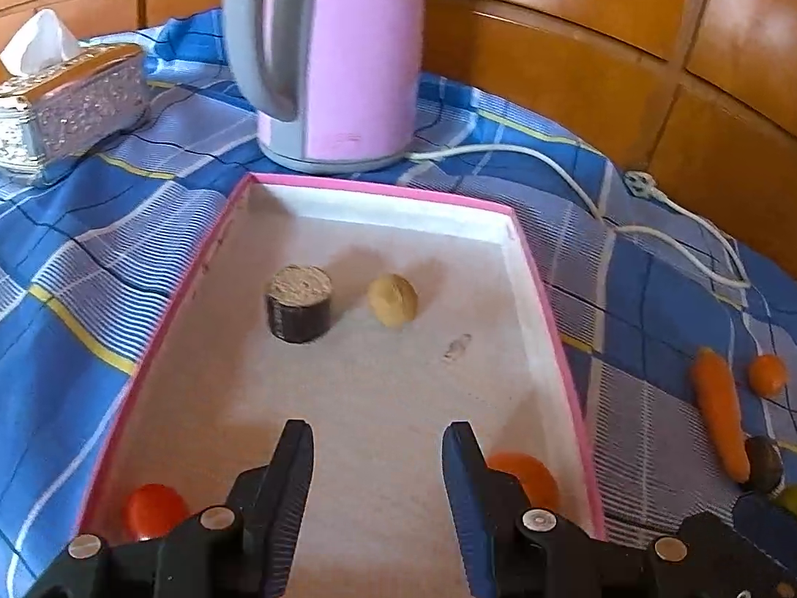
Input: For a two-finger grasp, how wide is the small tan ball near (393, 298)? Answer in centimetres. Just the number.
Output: 2.4
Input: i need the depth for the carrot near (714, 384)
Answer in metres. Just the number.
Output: 0.225
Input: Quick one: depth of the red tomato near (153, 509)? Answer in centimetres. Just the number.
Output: 13.6
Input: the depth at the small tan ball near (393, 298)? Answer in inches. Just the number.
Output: 9.0
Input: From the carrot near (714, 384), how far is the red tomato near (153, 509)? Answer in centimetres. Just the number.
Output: 31.1
